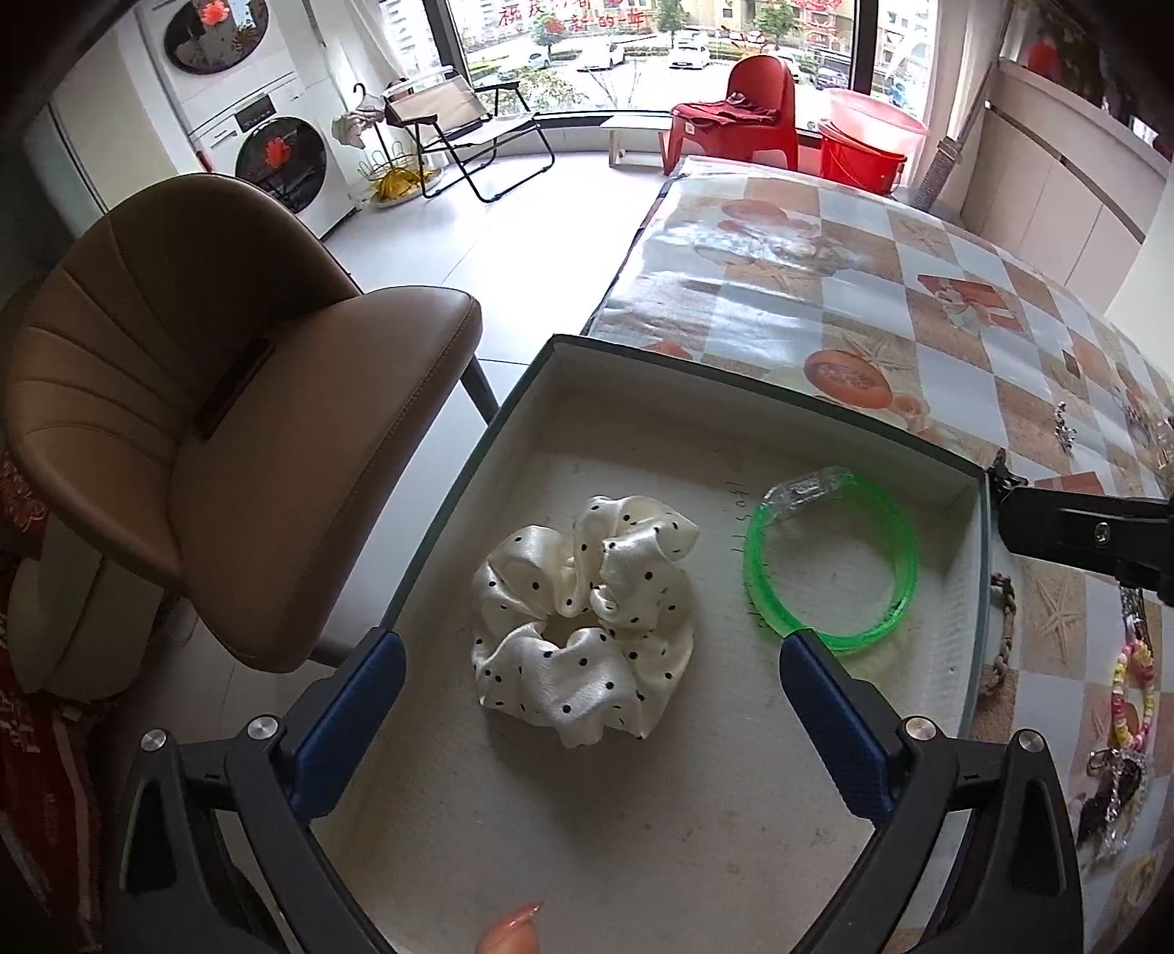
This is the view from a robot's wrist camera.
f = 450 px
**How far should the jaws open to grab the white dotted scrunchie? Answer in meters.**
0.079

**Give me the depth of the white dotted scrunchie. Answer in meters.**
0.130

